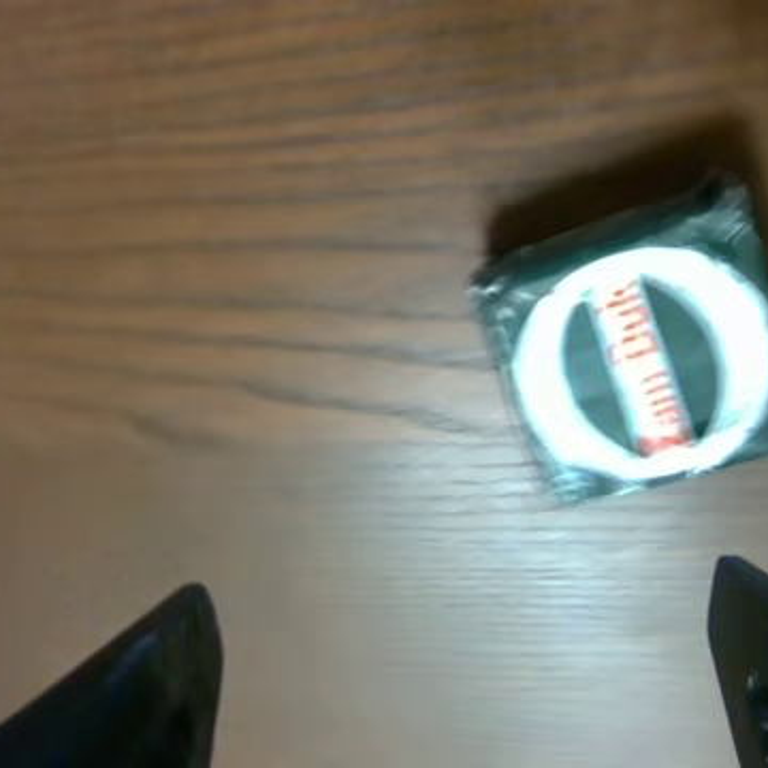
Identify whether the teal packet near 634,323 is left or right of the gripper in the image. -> right
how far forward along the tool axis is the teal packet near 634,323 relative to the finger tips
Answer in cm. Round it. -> 8
